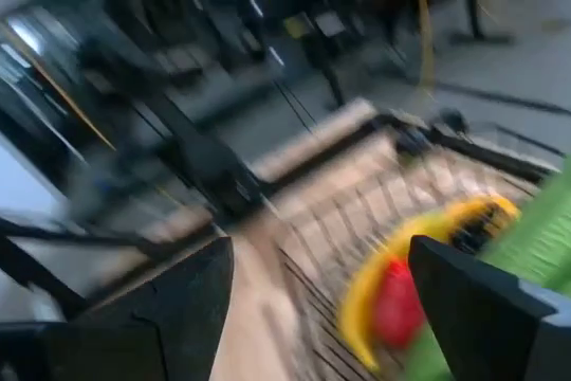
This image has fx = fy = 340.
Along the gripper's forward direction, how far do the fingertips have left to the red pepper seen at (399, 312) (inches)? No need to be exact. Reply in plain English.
The red pepper seen at (399, 312): 7 inches.

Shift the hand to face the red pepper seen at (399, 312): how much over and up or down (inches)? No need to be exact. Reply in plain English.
Move the gripper 3 inches to the right and 7 inches down.

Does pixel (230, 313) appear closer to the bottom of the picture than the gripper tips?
Yes.

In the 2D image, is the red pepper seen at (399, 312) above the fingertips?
No.

